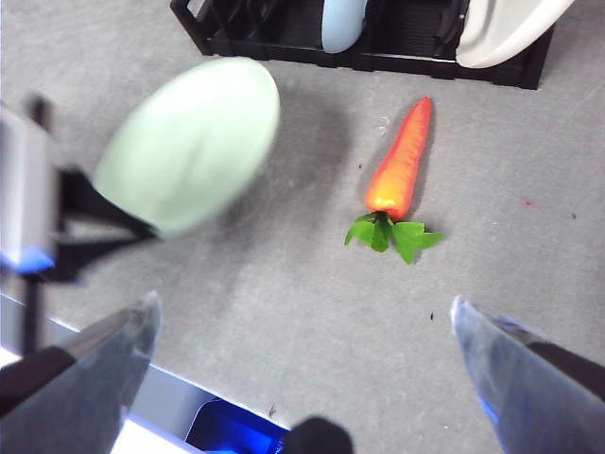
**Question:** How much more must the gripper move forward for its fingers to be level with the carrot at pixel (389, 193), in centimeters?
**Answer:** 25.1 cm

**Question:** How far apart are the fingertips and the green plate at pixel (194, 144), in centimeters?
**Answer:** 33.9 cm

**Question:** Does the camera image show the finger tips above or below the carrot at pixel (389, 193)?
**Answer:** Below

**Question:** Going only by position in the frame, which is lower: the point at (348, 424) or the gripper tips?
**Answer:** The point at (348, 424)

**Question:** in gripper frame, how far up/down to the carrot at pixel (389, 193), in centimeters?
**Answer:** Down by 3.9 cm

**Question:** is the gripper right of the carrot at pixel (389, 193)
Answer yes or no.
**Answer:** No

